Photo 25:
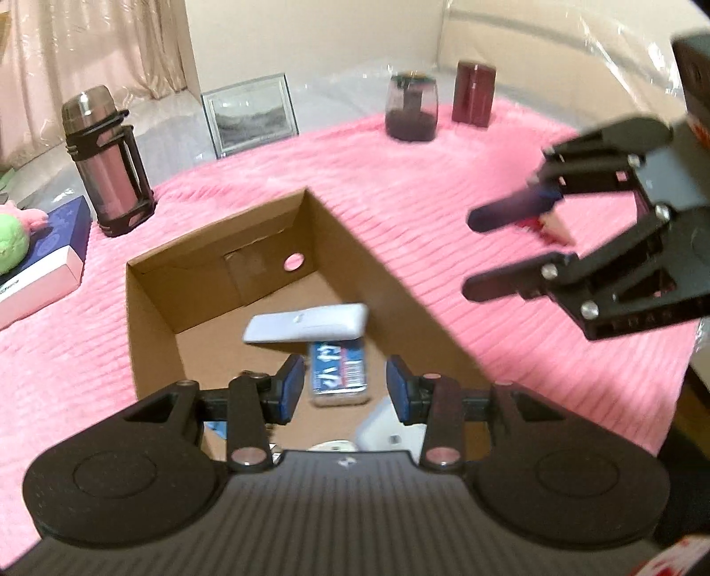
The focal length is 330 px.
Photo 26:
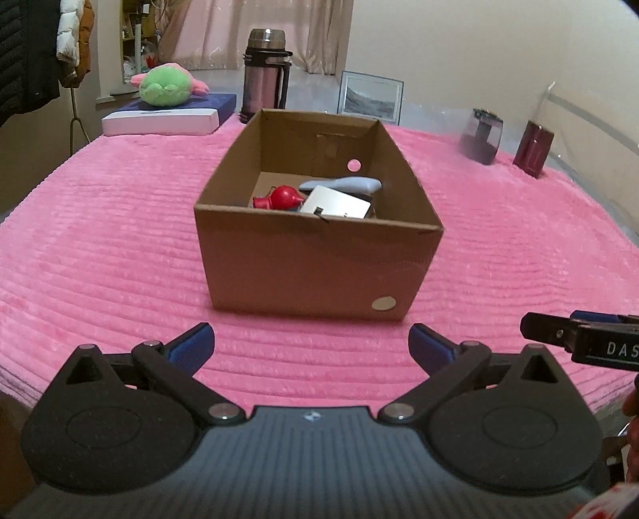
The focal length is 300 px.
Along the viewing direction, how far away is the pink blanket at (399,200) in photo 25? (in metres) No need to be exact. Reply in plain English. The pink blanket at (399,200) in photo 25 lies at roughly 0.53 m from the camera.
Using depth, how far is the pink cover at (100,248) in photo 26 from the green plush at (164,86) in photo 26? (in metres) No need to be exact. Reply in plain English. The pink cover at (100,248) in photo 26 and the green plush at (164,86) in photo 26 sit about 0.54 m from each other.
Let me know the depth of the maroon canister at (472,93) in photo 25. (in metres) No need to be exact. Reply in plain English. The maroon canister at (472,93) in photo 25 has a depth from the camera of 0.74 m.
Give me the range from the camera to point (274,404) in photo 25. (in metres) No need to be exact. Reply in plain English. Point (274,404) in photo 25 is at a depth of 0.10 m.
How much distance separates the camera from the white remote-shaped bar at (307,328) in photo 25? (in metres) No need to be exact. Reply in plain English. Relative to the camera, the white remote-shaped bar at (307,328) in photo 25 sits at a depth of 0.32 m.
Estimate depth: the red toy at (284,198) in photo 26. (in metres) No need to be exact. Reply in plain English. Seen from the camera, the red toy at (284,198) in photo 26 lies at a depth of 0.39 m.
